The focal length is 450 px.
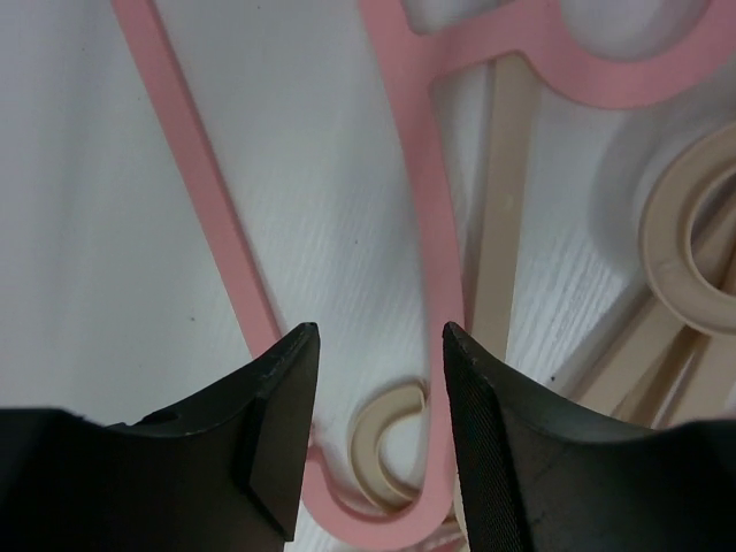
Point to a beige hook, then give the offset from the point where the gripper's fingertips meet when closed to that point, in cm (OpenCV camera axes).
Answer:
(366, 446), offset (-0.5, 6.6, 7.5)

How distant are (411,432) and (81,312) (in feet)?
0.594

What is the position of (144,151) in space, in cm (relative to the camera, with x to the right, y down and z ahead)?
(-10.6, -5.8, 20.6)

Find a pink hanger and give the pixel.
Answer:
[430, 175]

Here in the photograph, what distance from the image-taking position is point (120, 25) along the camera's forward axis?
0.192 meters

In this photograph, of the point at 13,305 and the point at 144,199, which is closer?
the point at 144,199

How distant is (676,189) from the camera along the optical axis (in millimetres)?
154

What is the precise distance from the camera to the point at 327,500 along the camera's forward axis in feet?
0.737

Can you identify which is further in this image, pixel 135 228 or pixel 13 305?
pixel 13 305

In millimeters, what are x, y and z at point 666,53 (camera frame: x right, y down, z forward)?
(102, -78, 155)

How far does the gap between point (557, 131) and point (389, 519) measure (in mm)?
195

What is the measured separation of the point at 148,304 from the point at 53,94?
106mm

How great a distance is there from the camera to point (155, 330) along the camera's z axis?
22.8cm

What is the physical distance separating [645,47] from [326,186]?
13.4 cm

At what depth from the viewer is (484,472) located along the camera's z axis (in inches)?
3.47

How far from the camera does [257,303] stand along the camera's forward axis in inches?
8.34

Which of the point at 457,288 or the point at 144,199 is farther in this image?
the point at 144,199

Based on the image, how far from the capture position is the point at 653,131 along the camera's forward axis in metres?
0.171

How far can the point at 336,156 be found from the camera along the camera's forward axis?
0.193 meters
